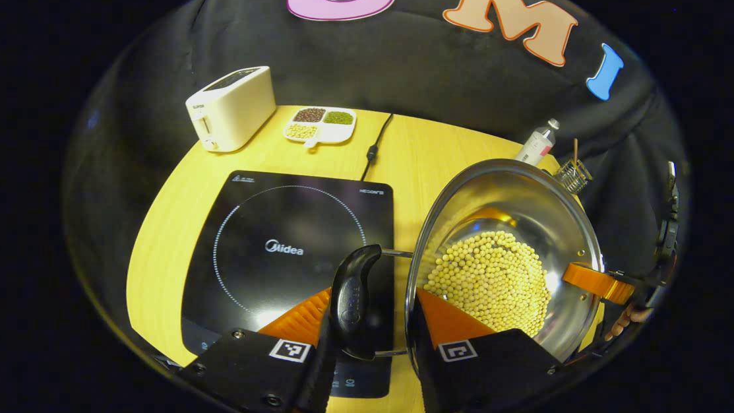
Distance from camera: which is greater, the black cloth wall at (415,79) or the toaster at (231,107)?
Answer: black cloth wall
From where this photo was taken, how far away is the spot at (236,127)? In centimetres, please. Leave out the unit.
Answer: 34.3
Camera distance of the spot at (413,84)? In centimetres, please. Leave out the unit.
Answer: 42.6
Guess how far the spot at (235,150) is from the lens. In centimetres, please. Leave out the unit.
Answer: 38.8
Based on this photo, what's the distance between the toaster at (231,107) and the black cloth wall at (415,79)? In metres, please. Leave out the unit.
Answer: 0.417
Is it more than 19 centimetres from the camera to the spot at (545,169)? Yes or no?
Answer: Yes.
